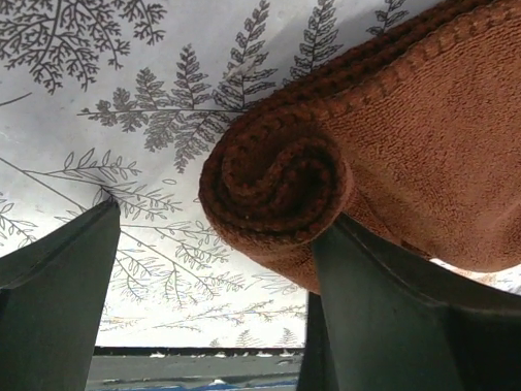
what's the forward distance to the brown towel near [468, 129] from the fingertips along the tool axis
I need it in centimeters. Round it.
=> About 2 cm, forward only.
What lateral offset separates the brown towel from the gripper's fingertips in centimeters? Round it.
=> Estimate: 8 cm to the right.
